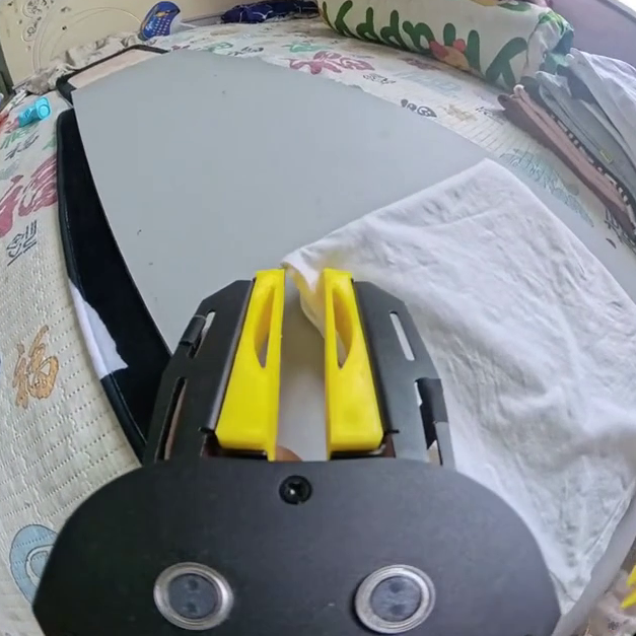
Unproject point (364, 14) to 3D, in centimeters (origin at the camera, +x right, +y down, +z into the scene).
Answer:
(31.4, -175.2, 104.2)

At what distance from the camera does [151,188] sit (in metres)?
0.434

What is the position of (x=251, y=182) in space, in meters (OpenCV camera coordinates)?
(-0.115, -0.231, 0.444)

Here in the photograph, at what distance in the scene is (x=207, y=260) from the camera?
1.206ft

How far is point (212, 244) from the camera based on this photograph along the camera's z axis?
1.242ft

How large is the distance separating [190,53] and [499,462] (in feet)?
6.319

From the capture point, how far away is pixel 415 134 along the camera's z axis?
552 mm

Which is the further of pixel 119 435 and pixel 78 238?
pixel 78 238

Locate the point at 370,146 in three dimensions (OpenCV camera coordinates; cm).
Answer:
(11.4, -34.7, 51.2)

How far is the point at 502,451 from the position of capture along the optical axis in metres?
0.268

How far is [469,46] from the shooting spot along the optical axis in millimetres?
848

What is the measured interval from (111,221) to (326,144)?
1.446 feet

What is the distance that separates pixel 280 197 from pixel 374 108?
453 millimetres

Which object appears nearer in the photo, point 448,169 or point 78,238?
point 78,238

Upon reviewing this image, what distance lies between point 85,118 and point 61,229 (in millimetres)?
673

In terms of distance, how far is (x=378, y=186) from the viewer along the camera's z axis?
450 millimetres

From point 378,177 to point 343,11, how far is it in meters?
1.757

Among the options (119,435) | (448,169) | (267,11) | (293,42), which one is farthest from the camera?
(267,11)

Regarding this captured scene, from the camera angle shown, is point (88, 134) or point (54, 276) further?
point (88, 134)

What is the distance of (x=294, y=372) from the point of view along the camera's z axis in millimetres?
303

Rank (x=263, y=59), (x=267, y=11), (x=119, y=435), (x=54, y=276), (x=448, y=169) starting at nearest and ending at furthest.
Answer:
(x=119, y=435) → (x=54, y=276) → (x=448, y=169) → (x=263, y=59) → (x=267, y=11)

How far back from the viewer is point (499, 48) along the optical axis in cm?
75.6

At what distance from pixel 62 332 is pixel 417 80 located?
4.227 ft
